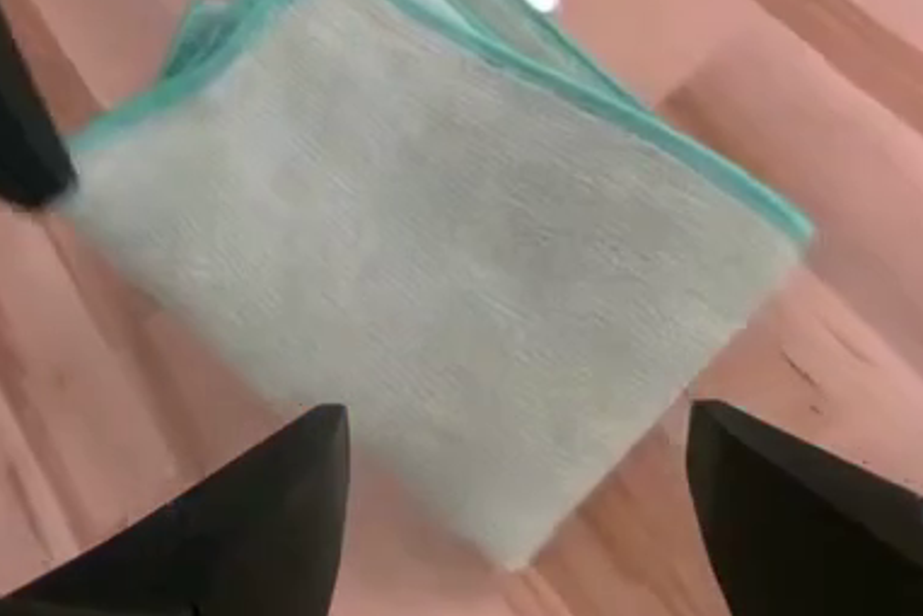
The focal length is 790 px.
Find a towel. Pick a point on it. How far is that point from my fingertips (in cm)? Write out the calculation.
Where the fingertips would meet: pixel (524, 437), depth ≈ 10.9 cm
Towel: pixel (438, 279), depth ≈ 23.3 cm
Forward = object depth - fingertip depth = 23.3 - 10.9 = 12.4 cm
Right of the fingertips ≈ -1.4 cm
Down from the fingertips ≈ -2.6 cm
Total distance = sqrt(forward^2 + right^2 + down^2) = sqrt(12.4^2 + (-1.4)^2 + (-2.6)^2) = 12.7 cm
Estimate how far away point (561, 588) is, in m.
0.208
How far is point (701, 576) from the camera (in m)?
0.199
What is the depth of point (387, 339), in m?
0.234
